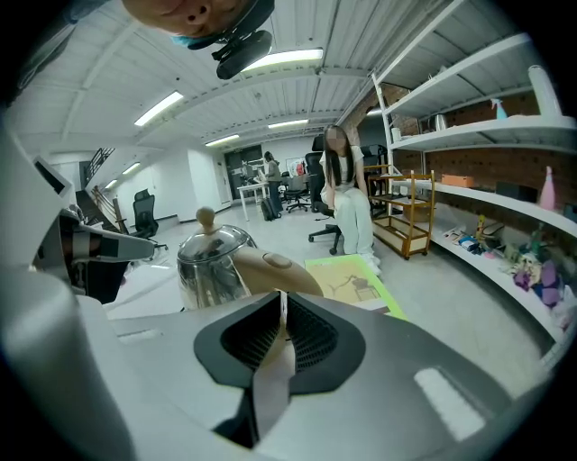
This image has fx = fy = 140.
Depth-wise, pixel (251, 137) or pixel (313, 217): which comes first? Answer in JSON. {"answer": "pixel (313, 217)"}
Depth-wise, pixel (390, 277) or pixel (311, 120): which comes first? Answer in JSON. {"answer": "pixel (390, 277)"}
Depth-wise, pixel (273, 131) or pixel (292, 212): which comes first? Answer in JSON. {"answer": "pixel (292, 212)"}
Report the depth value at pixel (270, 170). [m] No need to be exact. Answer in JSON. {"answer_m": 3.0}
